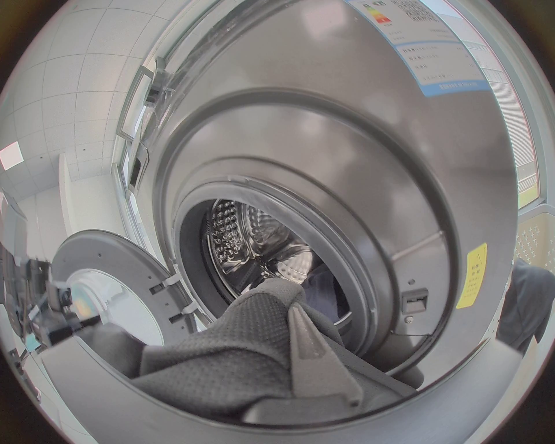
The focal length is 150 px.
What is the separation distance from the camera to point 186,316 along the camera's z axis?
0.26 meters

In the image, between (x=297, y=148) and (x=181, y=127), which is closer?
(x=297, y=148)

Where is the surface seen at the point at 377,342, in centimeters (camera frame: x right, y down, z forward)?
(10.0, 12.3, 10.7)

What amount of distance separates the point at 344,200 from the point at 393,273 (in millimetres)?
66

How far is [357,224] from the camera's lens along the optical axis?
9.5 centimetres

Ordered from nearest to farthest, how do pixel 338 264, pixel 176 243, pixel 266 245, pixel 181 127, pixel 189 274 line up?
pixel 338 264, pixel 181 127, pixel 176 243, pixel 189 274, pixel 266 245

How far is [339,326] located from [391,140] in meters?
0.26

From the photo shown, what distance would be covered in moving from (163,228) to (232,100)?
10.63 inches

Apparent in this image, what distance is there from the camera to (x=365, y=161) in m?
0.08

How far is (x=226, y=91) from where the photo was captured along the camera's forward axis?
96mm

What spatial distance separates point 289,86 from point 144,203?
347mm

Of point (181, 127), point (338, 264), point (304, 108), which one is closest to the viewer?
point (304, 108)

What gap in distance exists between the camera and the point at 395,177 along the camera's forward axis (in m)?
0.07

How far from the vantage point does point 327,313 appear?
245mm

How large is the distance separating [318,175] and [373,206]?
0.04m

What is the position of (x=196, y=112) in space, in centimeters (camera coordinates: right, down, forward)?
(-8.1, -10.8, 11.7)

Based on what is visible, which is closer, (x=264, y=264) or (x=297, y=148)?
(x=297, y=148)

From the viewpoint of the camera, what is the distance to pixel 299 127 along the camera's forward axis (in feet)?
0.29

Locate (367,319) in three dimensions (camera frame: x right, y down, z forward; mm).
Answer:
(78, 86, 105)

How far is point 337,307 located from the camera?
24.4 centimetres

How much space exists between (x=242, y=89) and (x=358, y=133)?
9.2 cm

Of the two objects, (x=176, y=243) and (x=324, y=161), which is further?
(x=176, y=243)

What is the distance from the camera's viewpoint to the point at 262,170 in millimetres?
116
